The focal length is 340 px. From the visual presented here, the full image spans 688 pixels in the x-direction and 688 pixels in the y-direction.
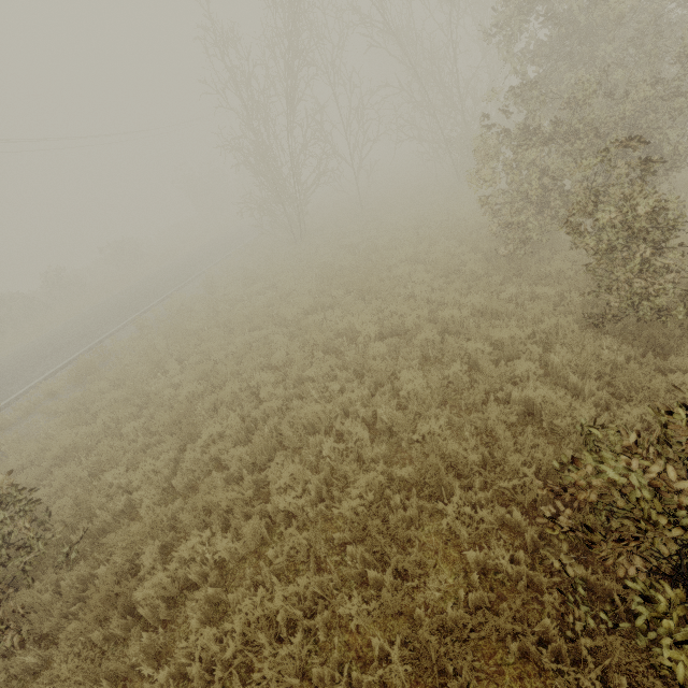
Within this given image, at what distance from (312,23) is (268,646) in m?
21.8

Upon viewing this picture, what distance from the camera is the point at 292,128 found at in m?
17.0

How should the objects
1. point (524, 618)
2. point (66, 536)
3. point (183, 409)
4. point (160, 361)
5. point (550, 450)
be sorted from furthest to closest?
1. point (160, 361)
2. point (183, 409)
3. point (66, 536)
4. point (550, 450)
5. point (524, 618)

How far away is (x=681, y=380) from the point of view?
15.5ft

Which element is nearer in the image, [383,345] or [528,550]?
[528,550]

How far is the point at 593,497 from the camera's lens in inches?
100

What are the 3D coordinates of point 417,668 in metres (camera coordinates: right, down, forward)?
(0.69, 3.02, 3.20)

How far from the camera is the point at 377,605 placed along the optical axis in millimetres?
3658

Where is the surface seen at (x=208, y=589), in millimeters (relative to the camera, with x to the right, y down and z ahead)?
(-1702, 3074, 4305)

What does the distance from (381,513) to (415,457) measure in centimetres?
93

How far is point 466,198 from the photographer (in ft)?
53.4

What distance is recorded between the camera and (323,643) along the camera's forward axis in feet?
12.5

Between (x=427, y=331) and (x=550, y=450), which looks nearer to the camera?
(x=550, y=450)

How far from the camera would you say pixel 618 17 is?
8.21 meters

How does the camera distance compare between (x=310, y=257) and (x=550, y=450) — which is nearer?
(x=550, y=450)

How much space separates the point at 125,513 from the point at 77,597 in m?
1.40

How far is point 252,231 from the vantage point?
28.3 metres

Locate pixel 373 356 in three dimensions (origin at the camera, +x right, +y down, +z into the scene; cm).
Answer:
(67, 28, 783)

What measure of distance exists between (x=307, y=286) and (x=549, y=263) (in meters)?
7.69

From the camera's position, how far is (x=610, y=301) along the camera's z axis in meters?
5.71

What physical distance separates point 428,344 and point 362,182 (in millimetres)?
30066

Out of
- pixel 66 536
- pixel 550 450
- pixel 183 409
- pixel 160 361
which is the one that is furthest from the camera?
pixel 160 361
